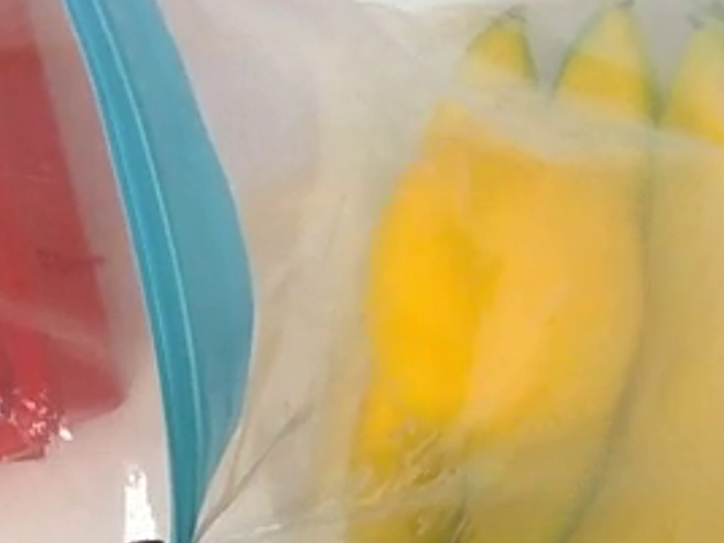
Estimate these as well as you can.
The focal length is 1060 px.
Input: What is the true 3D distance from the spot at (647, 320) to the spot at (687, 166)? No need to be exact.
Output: 4 centimetres
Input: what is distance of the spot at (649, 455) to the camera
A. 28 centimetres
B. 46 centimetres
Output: A. 28 centimetres
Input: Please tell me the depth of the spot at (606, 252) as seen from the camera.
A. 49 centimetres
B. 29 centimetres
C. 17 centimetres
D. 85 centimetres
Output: B. 29 centimetres
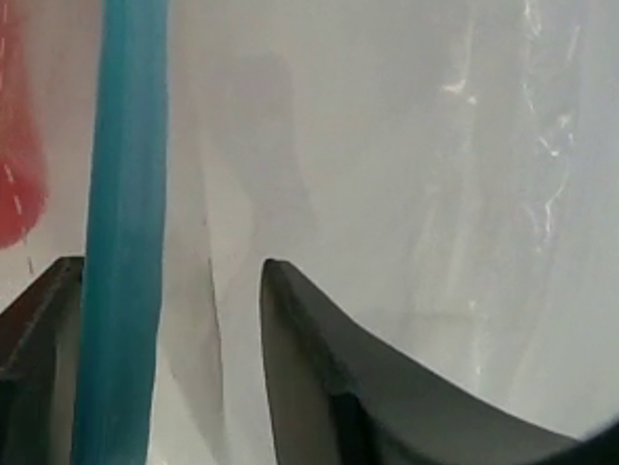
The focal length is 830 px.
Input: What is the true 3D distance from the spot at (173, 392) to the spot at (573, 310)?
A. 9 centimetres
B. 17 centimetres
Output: B. 17 centimetres
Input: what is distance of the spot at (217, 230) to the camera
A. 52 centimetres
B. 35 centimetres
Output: B. 35 centimetres
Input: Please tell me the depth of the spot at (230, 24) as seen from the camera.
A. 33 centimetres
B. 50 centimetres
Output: A. 33 centimetres
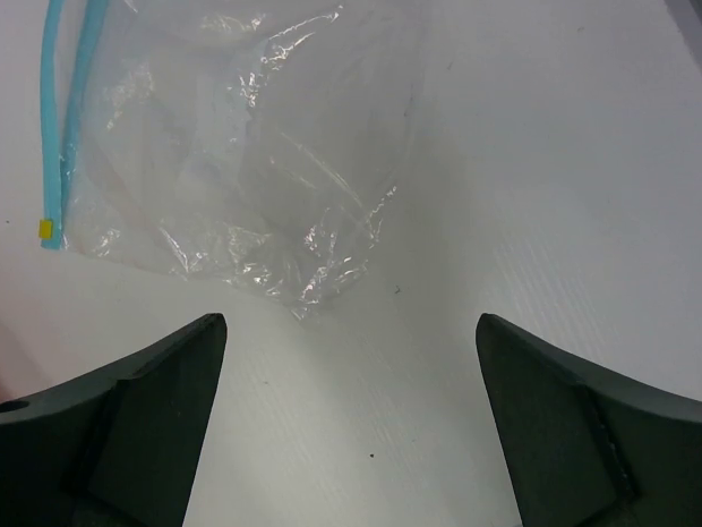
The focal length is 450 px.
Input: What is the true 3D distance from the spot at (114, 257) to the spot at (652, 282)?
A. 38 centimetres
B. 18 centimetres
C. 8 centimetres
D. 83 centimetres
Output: A. 38 centimetres
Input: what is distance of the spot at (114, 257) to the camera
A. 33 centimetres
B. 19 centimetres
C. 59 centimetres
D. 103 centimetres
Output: A. 33 centimetres
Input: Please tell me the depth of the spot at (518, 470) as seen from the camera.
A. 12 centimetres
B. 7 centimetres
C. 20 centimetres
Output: A. 12 centimetres
